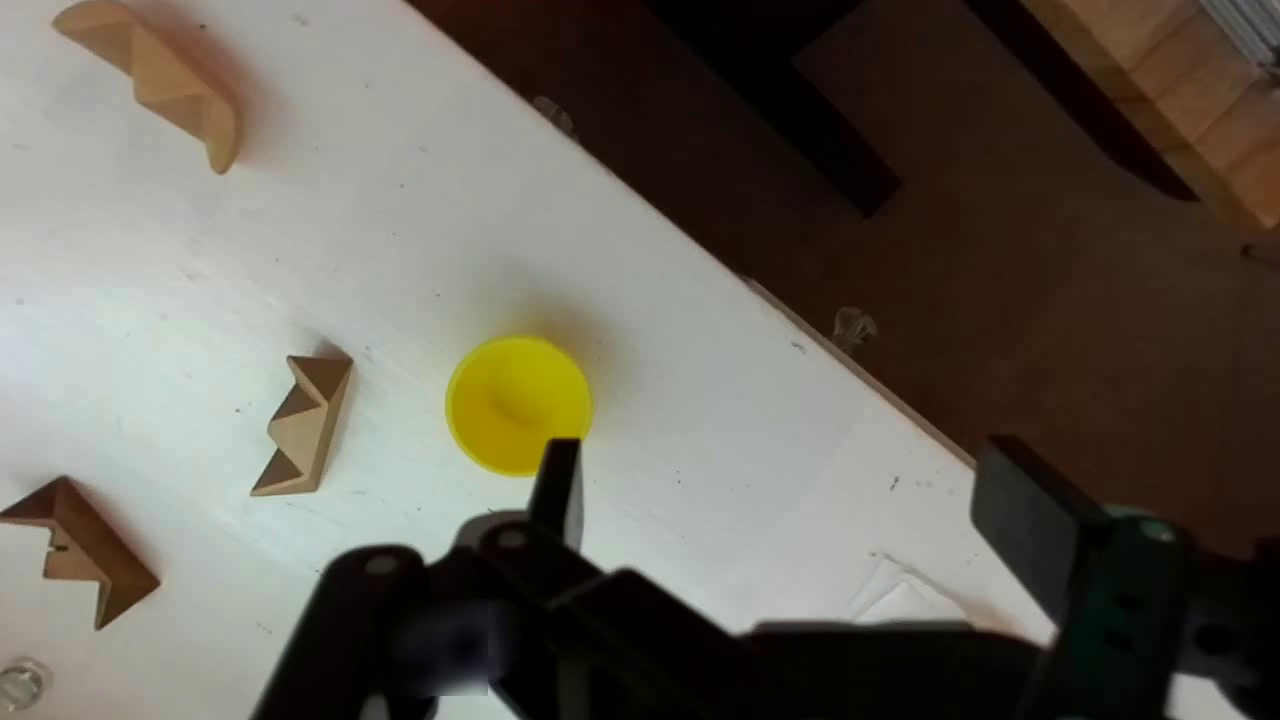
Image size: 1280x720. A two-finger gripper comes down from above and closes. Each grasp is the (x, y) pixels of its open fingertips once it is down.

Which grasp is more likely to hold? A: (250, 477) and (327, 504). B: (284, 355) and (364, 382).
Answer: B

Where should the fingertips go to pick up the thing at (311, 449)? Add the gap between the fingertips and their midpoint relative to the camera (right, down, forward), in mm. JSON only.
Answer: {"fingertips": [[253, 411], [355, 450]], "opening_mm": 46, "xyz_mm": [-150, 29, 323]}

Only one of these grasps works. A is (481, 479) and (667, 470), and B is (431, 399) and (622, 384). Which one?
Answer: B

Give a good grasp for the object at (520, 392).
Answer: [[439, 351], [609, 422]]

